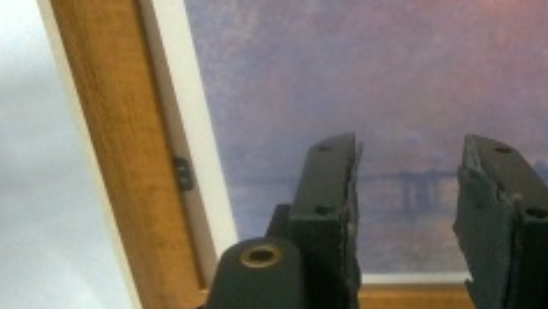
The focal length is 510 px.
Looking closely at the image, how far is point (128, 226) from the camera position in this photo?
18.4cm

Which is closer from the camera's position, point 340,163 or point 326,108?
point 340,163

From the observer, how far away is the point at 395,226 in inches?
6.61

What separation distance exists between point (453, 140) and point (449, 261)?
0.045 m

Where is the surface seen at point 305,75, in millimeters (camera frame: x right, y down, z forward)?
(10, -24, 154)

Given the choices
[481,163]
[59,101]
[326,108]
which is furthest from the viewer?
[59,101]

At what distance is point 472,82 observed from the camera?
0.140 m

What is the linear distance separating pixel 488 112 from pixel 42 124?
30.0cm

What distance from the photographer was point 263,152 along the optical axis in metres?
0.169

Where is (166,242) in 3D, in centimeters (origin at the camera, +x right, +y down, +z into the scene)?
(-3.7, 3.1, 18.6)

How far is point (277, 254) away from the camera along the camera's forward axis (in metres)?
0.072

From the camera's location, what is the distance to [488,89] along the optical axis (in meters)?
0.140

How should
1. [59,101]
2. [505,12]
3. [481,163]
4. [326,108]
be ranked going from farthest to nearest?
[59,101]
[326,108]
[505,12]
[481,163]

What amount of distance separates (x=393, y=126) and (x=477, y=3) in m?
0.044

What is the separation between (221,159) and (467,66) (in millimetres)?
85

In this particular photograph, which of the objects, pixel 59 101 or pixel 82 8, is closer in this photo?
pixel 82 8

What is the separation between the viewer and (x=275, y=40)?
0.497ft

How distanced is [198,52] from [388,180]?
0.072m

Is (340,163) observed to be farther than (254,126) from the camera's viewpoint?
No

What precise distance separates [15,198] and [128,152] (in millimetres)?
176

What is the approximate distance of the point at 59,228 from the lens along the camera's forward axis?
294 mm

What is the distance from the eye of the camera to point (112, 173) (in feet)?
0.584

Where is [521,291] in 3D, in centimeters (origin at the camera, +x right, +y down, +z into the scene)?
(3.8, 2.1, 7.2)
